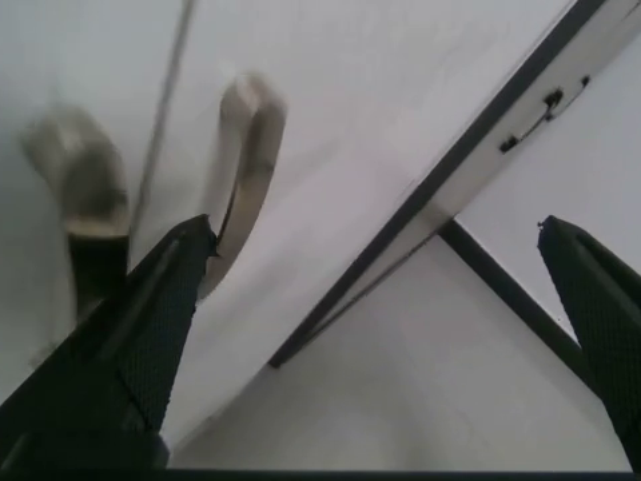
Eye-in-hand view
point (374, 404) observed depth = 910 mm
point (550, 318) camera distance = 1157 mm
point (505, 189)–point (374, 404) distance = 644 mm
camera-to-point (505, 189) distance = 1123 mm
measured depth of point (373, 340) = 989 mm
